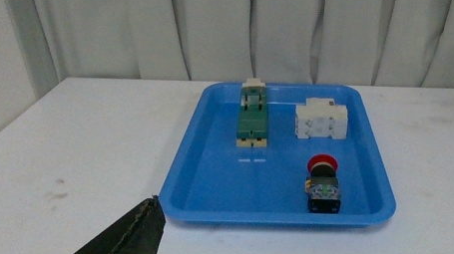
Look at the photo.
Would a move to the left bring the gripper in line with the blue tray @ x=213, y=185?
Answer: Yep.
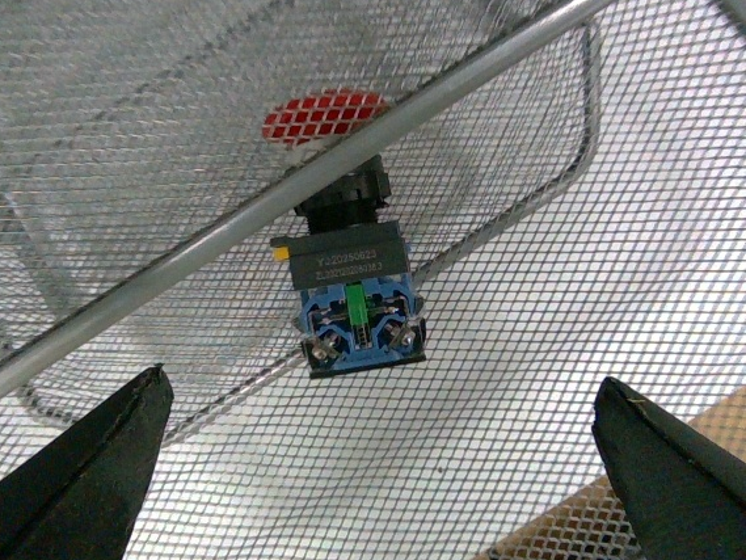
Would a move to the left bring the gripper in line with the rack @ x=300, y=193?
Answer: Yep.
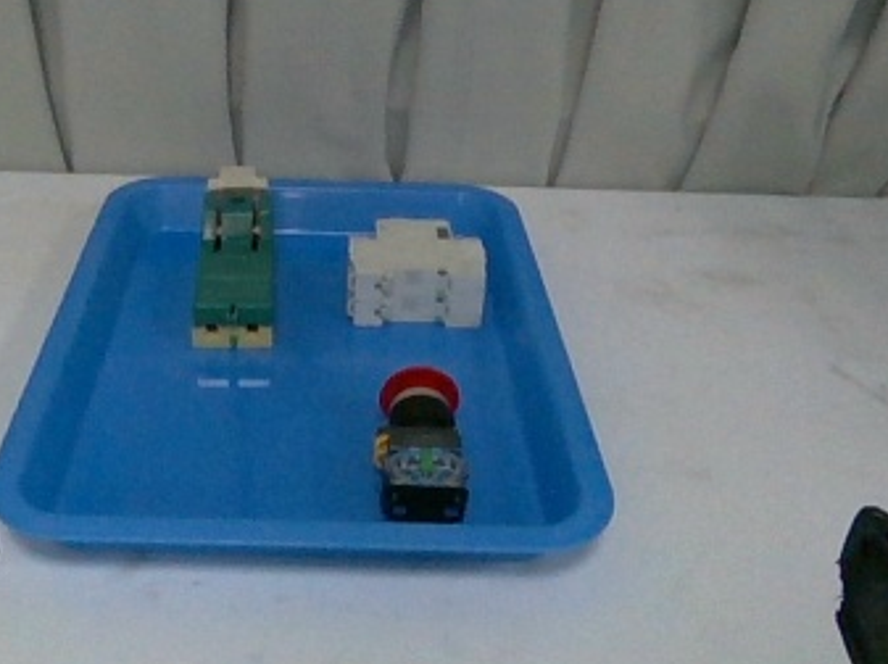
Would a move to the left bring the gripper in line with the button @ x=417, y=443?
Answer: Nope.
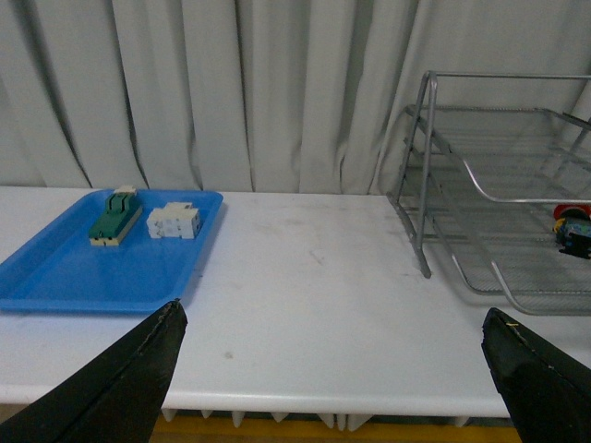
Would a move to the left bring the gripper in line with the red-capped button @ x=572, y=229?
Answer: Nope.
